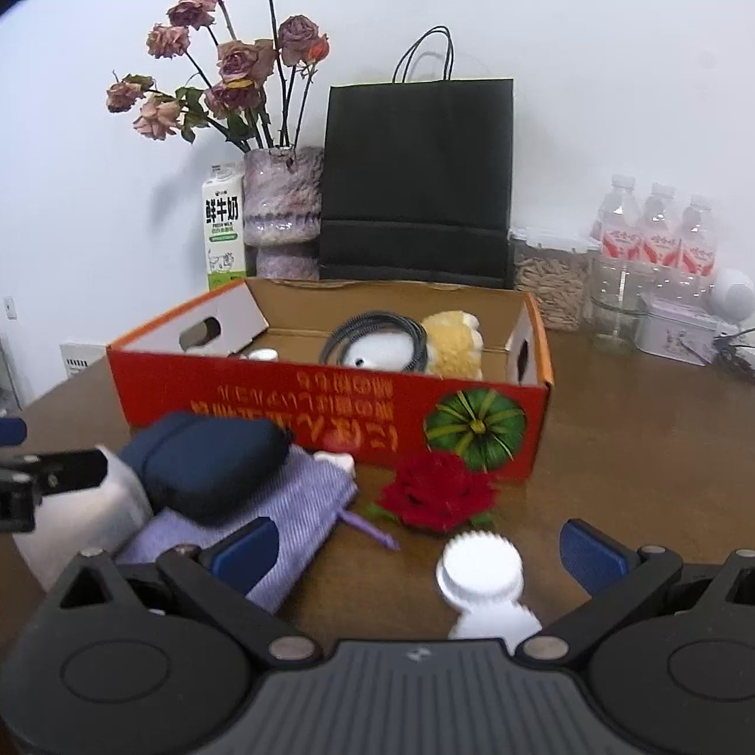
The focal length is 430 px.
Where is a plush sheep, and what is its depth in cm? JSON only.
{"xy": [448, 348], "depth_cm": 33.7}
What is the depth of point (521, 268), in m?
0.521
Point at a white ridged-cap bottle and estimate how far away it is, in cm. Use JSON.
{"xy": [481, 572], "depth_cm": 18.9}
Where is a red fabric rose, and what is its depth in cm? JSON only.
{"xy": [437, 491], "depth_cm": 21.9}
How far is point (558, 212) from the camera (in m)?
0.568
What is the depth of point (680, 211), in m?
0.496
